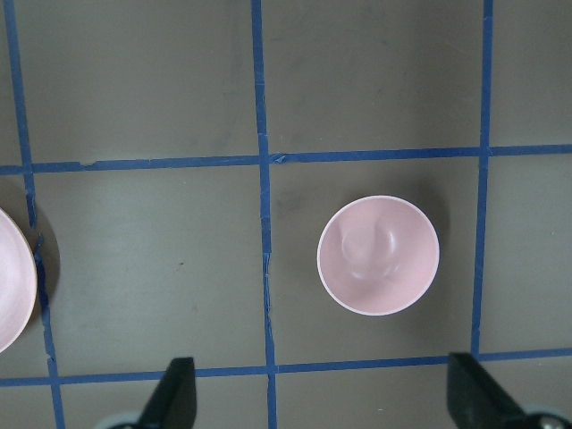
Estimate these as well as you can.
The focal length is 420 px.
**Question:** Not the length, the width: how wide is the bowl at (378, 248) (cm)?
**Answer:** 11.8 cm

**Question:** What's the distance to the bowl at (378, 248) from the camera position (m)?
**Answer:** 0.451 m

